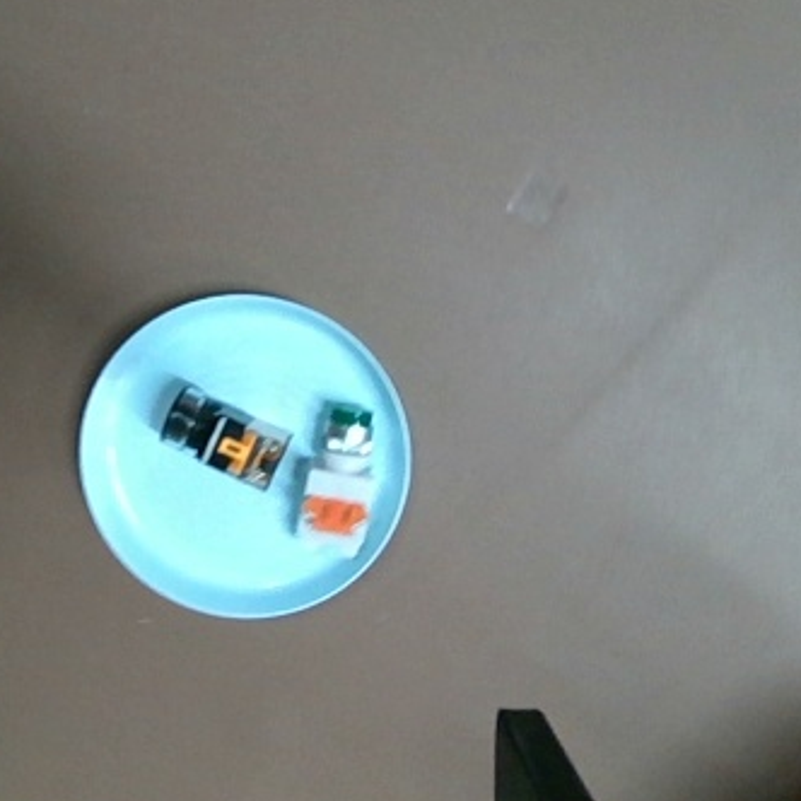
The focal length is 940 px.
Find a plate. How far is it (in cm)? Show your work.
Location: (201, 553)
Endpoints: (128, 340), (360, 572)
Size in the image = √((360 − 128)² + (572 − 340)²) = 328 px
True size ≈ 18.4 cm
Depth = focal length × true size ÷ size in the image = 940 × 18.4 ÷ 328 = 52.7 cm
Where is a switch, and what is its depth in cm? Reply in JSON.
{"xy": [225, 440], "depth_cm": 50.0}
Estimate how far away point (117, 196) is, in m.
0.518
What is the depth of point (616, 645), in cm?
53.7
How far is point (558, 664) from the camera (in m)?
0.541
